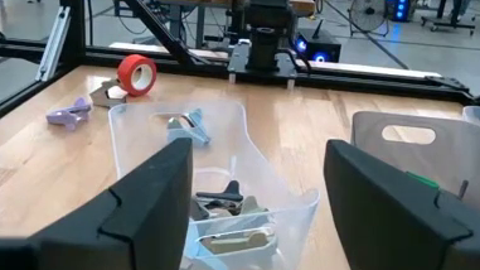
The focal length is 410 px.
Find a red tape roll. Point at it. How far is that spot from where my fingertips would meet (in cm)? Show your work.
Where the fingertips would meet: at (264, 160), depth ≈ 10.9 cm
Red tape roll: at (139, 68), depth ≈ 69.7 cm
Ahead = object depth − fingertip depth = 69.7 − 10.9 = 58.8 cm
Right of the fingertips ≈ -15.6 cm
Down from the fingertips ≈ -5.5 cm
Distance = √(ahead² + right² + down²) = √(58.8² + (-15.6)² + (-5.5)²) = 61.1 cm
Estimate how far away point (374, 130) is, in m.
0.438
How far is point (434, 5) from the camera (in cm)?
488.7
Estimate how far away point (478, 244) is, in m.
0.056
